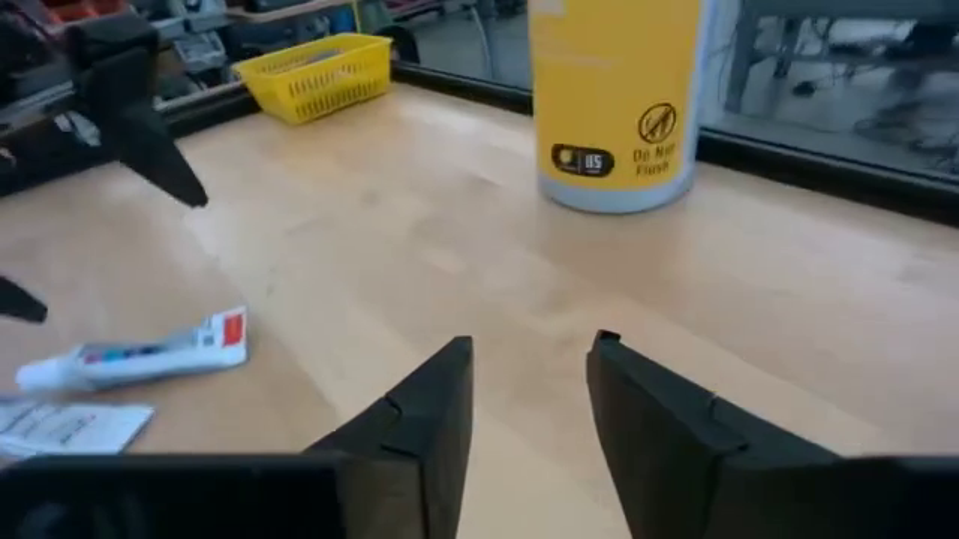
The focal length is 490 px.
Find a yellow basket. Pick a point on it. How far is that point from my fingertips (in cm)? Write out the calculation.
Where the fingertips would meet: pixel (527, 355), depth ≈ 10.9 cm
Yellow basket: pixel (307, 80), depth ≈ 50.4 cm
Forward = object depth - fingertip depth = 50.4 - 10.9 = 39.5 cm
Right of the fingertips ≈ -19.0 cm
Down from the fingertips ≈ -21.9 cm
Distance = √(forward² + right² + down²) = √(39.5² + (-19.0)² + (-21.9)²) = 49.0 cm
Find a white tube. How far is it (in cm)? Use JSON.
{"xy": [204, 349], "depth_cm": 24.4}
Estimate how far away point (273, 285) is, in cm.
29.7
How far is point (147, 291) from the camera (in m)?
0.309
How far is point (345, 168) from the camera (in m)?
0.423
